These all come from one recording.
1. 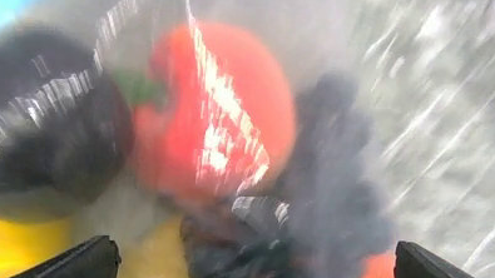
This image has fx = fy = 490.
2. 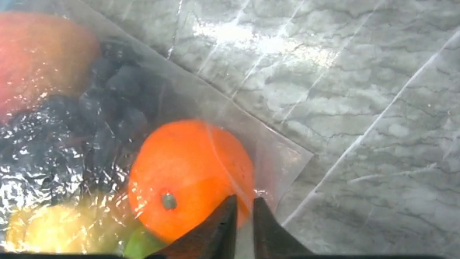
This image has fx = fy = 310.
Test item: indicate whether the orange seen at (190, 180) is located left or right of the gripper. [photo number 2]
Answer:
left
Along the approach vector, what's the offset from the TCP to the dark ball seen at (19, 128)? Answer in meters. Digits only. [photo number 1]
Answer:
0.021
